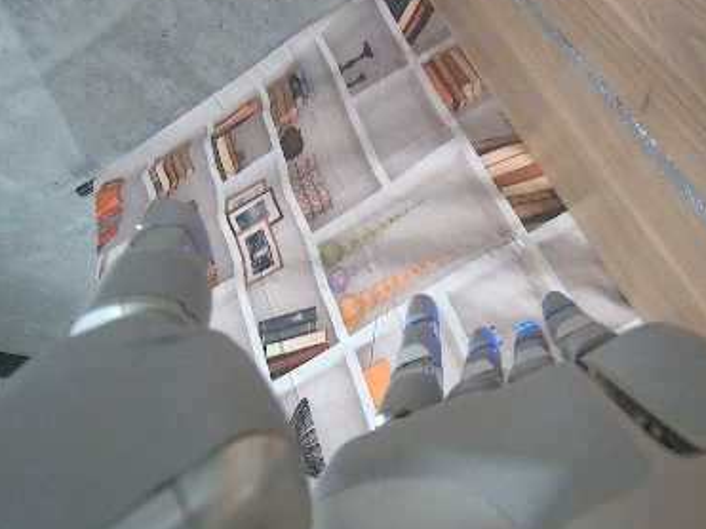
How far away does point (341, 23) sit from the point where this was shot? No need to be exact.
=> about 97 cm
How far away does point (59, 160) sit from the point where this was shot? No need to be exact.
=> about 111 cm
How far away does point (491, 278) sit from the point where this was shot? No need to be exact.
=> about 59 cm
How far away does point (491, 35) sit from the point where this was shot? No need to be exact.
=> about 58 cm
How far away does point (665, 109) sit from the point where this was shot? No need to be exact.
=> about 27 cm
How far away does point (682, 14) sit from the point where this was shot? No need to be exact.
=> about 22 cm
